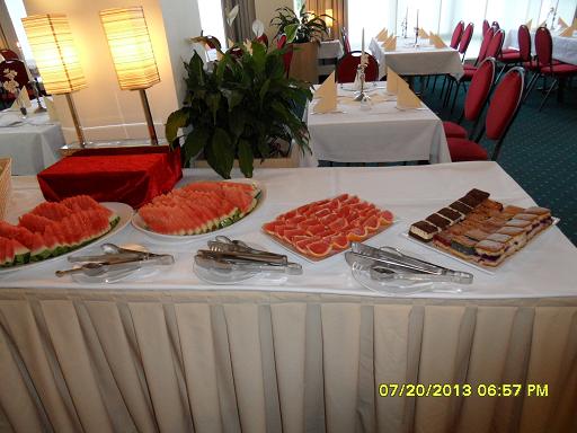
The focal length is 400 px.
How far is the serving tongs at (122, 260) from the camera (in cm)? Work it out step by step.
Opposite edges: (55, 274), (171, 255)
Real size ≈ 35.3 cm
Apparent size = √((171 - 55)² + (274 - 255)²) = 118 px
Distance = focal length × real size / apparent size = 400 × 35.3 / 118 = 119.7 cm
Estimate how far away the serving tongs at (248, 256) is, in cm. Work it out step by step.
Opposite edges: (197, 254), (288, 261)
Real size ≈ 26.5 cm
Apparent size = √((288 - 197)² + (261 - 254)²) = 91 px
Distance = focal length × real size / apparent size = 400 × 26.5 / 91 = 116.5 cm
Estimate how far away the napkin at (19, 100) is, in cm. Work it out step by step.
Opposite edges: (25, 87), (25, 109)
Real size ≈ 16.9 cm
Apparent size = 109 - 87 = 22 px
Distance = focal length × real size / apparent size = 400 × 16.9 / 22 = 307.3 cm
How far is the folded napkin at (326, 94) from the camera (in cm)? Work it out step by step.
Opposite edges: (332, 71), (332, 112)
Real size ≈ 25.4 cm
Apparent size = 112 - 71 = 41 px
Distance = focal length × real size / apparent size = 400 × 25.4 / 41 = 247.8 cm
